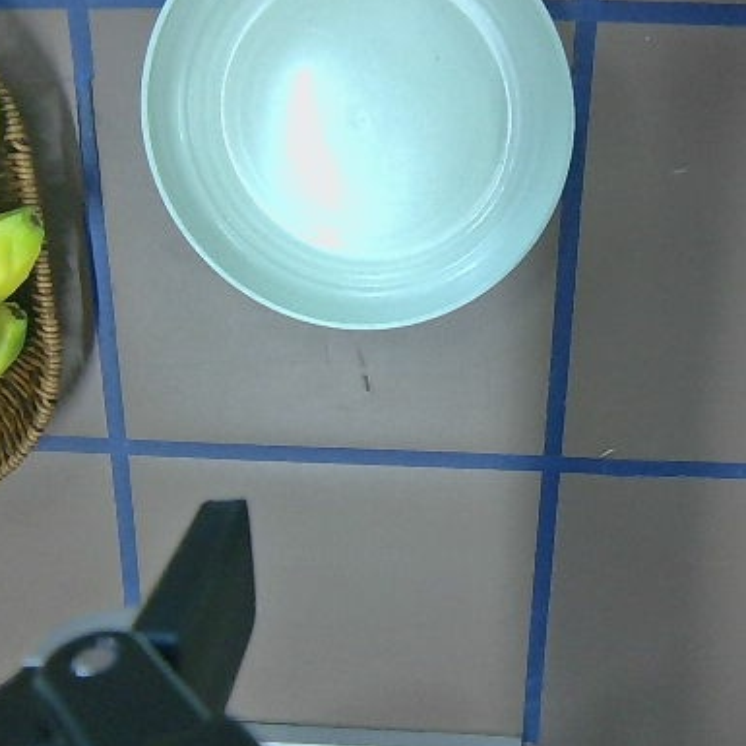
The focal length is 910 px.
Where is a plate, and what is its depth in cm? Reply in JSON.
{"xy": [357, 105], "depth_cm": 42.6}
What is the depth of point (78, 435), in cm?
49.5
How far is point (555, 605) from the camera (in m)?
0.52
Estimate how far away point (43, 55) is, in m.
0.43
